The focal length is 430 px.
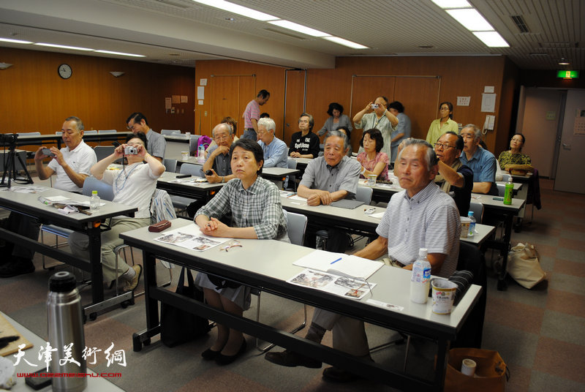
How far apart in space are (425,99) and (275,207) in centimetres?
704

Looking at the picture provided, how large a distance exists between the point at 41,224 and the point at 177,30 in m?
3.72

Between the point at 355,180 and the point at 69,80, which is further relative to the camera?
the point at 69,80

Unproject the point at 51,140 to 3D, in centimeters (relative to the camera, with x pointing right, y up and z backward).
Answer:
(-503, 117, -905)

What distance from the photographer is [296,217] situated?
10.2 feet

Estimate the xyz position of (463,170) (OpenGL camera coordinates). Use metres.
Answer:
(1.30, 0.19, -3.30)

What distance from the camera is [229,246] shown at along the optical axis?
259cm

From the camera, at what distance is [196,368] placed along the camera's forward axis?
2.69 m

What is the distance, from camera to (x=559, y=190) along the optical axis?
1022cm

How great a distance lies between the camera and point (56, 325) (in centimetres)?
114

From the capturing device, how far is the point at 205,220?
9.33ft

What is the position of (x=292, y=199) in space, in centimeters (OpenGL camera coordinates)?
(0, -3, -406)

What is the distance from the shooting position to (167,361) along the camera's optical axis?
2754 millimetres

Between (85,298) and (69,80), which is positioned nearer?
(85,298)

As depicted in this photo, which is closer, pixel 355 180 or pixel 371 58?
pixel 355 180

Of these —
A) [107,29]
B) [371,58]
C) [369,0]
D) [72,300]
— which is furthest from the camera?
[371,58]

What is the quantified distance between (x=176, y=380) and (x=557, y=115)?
37.9 feet

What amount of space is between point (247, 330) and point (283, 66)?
879 cm

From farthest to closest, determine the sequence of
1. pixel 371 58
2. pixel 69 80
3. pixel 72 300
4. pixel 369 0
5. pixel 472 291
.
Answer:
pixel 69 80
pixel 371 58
pixel 369 0
pixel 472 291
pixel 72 300

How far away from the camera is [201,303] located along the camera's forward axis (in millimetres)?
2686

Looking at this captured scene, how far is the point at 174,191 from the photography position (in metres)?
5.01

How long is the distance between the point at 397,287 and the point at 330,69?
8.66 metres

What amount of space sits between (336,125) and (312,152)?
239 centimetres
